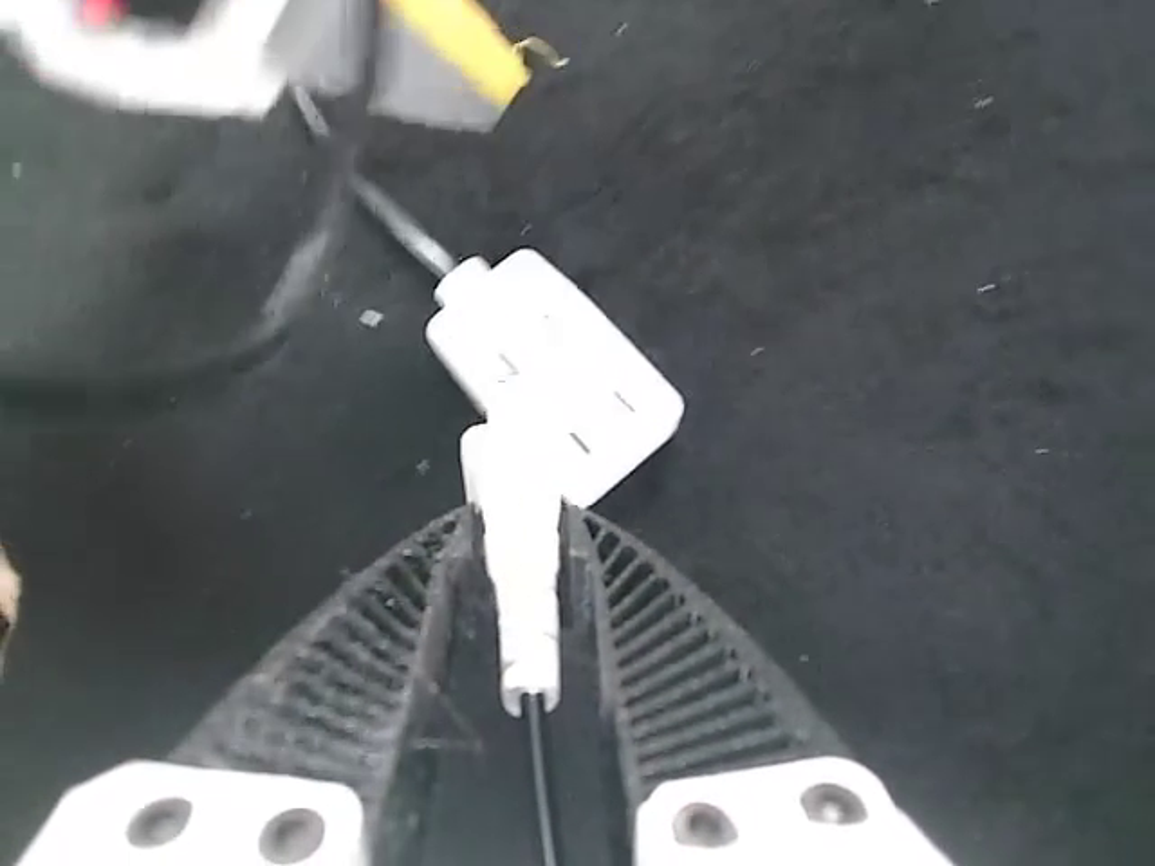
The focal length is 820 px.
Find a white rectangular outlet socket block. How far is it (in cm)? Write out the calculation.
Pixel: (518, 334)
Edge pixels: (455, 271), (640, 463)
Apparent span = √((640 − 455)² + (463 − 271)²) = 267 px
Actual span ≈ 5.3 cm
Distance from the camera = focal length × actual span ÷ apparent span = 820 × 5.3 ÷ 267 = 16.3 cm
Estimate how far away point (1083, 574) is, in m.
0.172
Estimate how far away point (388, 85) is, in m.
0.123
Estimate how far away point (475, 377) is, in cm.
15.6
